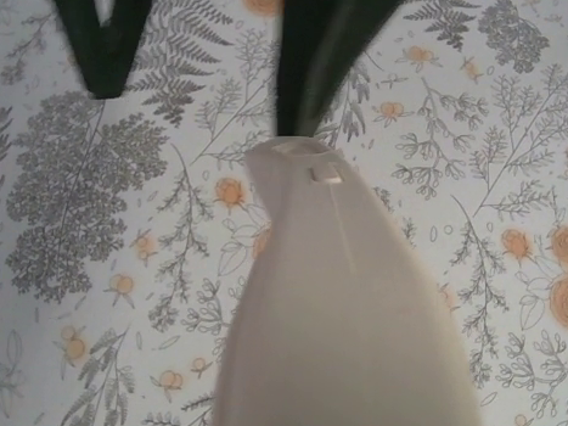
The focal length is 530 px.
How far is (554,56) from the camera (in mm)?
413

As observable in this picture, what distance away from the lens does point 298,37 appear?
134 millimetres

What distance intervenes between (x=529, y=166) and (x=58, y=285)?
0.338 m

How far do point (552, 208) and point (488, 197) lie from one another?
4.8cm

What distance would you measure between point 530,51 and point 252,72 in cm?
22.7

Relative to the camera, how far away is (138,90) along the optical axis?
1.298 ft

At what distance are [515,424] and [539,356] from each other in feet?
0.152

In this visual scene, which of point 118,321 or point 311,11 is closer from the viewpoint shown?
point 311,11

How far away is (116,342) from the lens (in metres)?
0.335

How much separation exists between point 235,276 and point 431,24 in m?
0.258

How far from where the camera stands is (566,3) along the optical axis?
0.431 m

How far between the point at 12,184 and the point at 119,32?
0.732ft

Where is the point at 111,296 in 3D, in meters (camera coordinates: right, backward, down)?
(-0.110, -0.344, 0.053)

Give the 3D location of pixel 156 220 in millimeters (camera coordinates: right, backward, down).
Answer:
(-86, -362, 5)

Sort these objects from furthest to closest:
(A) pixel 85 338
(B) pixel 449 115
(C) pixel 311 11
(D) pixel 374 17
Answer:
(B) pixel 449 115, (A) pixel 85 338, (D) pixel 374 17, (C) pixel 311 11

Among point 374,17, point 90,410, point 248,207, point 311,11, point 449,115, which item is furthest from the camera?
point 449,115

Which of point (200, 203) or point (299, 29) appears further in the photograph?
point (200, 203)

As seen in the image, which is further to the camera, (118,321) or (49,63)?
(49,63)

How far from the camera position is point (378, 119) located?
0.390 metres

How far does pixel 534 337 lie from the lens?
338mm

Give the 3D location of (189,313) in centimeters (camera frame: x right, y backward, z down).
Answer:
(-6.0, -34.1, 6.4)

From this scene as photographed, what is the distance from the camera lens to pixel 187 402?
324 mm

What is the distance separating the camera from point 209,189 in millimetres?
370
